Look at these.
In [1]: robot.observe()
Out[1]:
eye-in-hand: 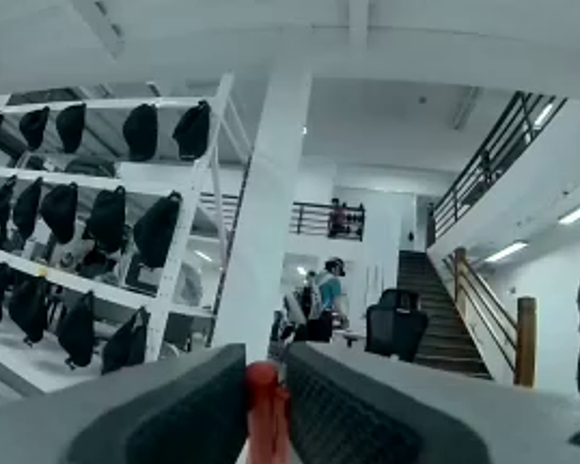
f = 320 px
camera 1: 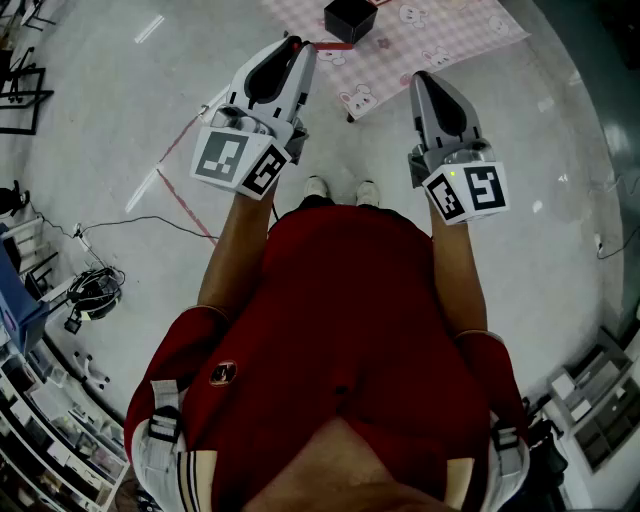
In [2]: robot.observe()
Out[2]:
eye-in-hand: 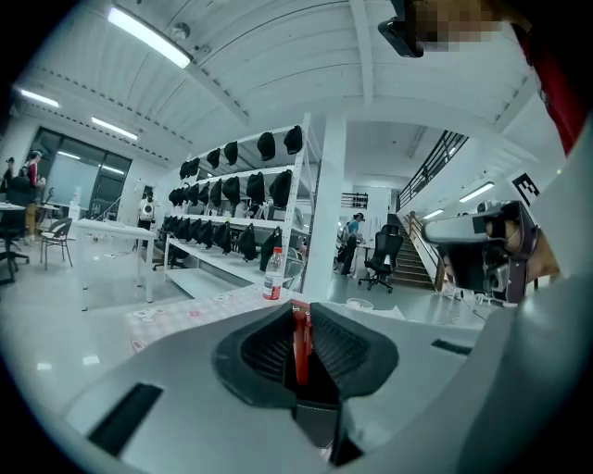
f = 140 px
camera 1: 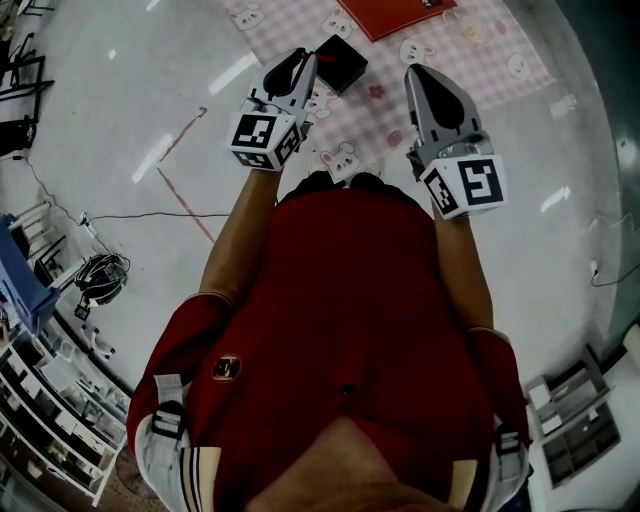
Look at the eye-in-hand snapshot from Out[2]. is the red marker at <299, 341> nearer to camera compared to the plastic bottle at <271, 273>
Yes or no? Yes
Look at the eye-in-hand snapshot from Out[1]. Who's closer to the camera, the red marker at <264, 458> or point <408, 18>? red marker at <264, 458>
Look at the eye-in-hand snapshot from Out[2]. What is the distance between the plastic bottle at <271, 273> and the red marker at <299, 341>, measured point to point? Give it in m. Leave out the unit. 0.40
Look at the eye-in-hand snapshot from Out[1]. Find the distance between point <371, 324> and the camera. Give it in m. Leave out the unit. 2.58
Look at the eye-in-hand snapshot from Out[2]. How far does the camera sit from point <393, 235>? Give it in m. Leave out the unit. 2.08
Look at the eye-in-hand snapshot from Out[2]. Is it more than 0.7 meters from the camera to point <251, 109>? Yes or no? Yes
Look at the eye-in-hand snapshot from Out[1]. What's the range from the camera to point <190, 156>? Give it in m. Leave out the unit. 1.18
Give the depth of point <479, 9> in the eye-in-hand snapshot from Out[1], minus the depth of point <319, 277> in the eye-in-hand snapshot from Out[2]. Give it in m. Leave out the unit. 0.29
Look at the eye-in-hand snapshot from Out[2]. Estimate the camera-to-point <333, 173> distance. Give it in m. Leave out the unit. 1.36
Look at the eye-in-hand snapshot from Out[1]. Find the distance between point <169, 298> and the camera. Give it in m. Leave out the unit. 1.05
